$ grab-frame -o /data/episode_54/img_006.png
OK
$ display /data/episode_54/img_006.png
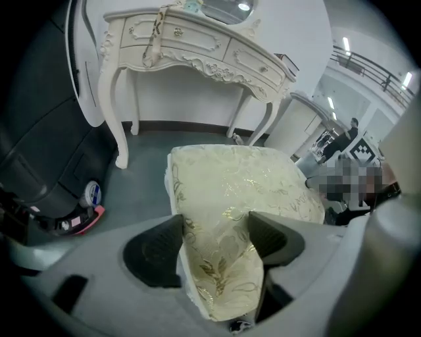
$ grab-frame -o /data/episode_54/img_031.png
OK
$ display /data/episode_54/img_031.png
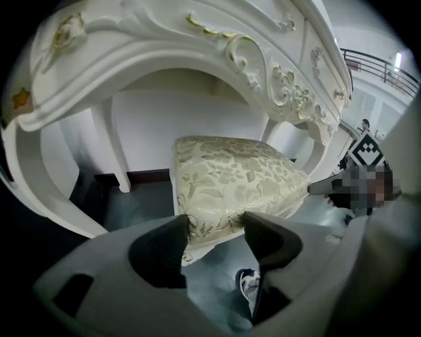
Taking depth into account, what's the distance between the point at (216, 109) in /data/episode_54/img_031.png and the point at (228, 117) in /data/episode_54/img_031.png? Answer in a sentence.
The distance is about 88 mm.
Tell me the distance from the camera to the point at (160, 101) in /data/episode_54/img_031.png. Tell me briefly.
Somewhere near 361 mm.
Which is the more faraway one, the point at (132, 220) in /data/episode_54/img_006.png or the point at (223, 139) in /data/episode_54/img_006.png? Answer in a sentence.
The point at (223, 139) in /data/episode_54/img_006.png, it's more distant.
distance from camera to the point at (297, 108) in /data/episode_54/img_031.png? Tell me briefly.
123 mm.
